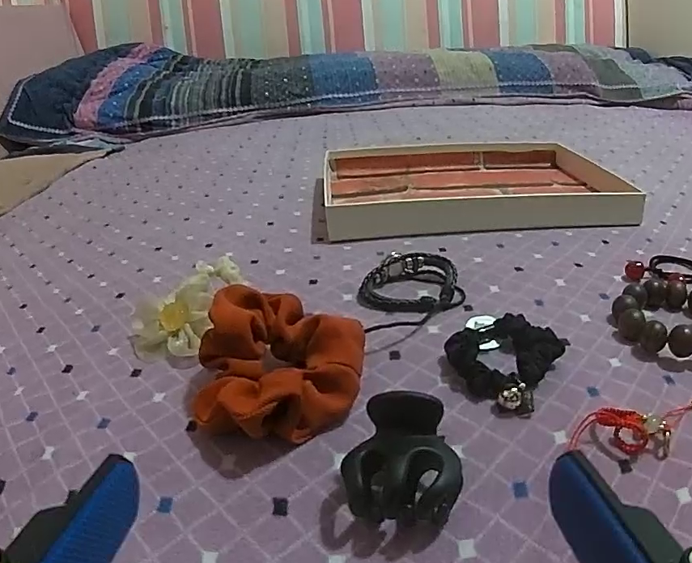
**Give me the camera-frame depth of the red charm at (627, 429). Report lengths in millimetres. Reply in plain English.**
The depth of the red charm at (627, 429) is 214 mm.

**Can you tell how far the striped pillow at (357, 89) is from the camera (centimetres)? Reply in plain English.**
Measured from the camera, the striped pillow at (357, 89) is 121.5 cm away.

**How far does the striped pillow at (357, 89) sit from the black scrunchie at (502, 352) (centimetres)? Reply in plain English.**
The vector from the black scrunchie at (502, 352) to the striped pillow at (357, 89) has a length of 107.5 cm.

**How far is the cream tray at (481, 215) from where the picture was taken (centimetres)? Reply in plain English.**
The camera is separated from the cream tray at (481, 215) by 45.0 cm.

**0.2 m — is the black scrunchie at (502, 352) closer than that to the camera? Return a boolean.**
false

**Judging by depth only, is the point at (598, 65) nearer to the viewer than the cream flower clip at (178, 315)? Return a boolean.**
false

